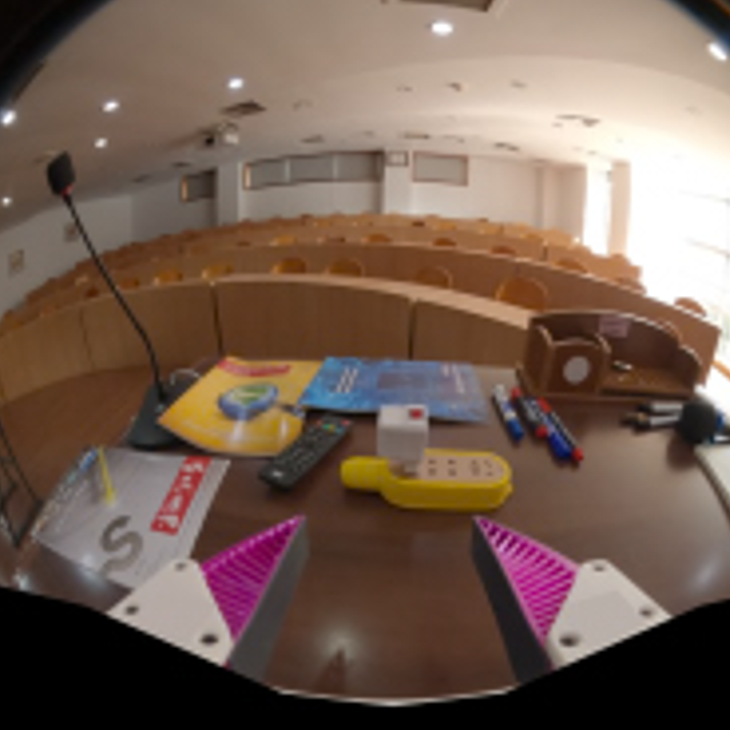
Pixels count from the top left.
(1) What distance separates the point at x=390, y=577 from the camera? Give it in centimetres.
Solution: 26.1 cm
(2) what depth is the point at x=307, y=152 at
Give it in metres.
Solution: 5.789 m
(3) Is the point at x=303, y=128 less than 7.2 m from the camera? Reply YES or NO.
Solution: YES
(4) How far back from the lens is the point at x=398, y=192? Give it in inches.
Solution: 249.4 in
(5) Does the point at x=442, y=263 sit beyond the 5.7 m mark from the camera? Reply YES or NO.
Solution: NO
